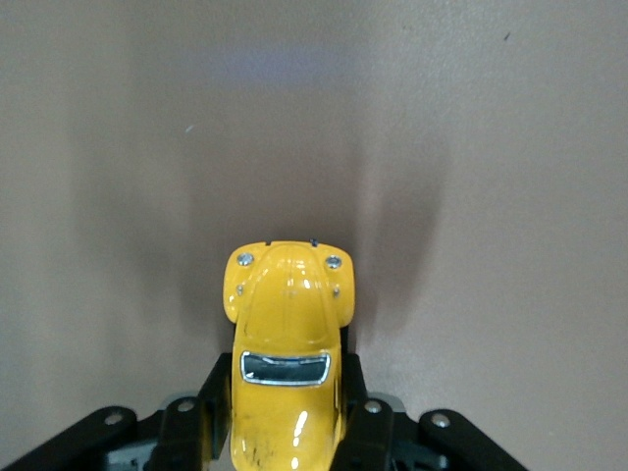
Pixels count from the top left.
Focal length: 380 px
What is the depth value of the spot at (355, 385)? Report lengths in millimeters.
131 mm

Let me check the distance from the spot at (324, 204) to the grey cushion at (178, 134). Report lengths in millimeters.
This image doesn't seem to have a grey cushion in it.

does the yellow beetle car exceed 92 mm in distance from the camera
yes

